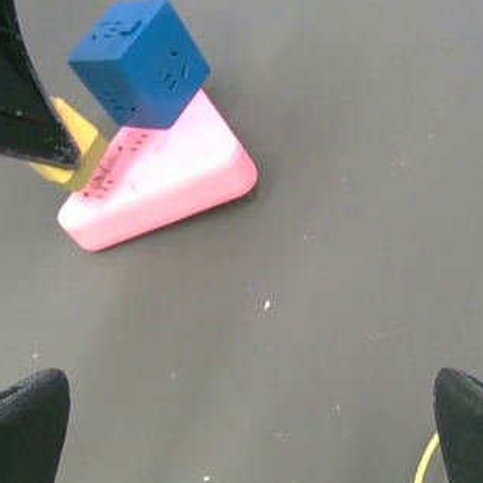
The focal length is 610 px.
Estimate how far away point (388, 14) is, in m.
0.471
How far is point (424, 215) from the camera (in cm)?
37.2
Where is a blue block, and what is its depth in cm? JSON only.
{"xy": [139, 63], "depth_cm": 38.1}
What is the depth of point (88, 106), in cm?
50.8
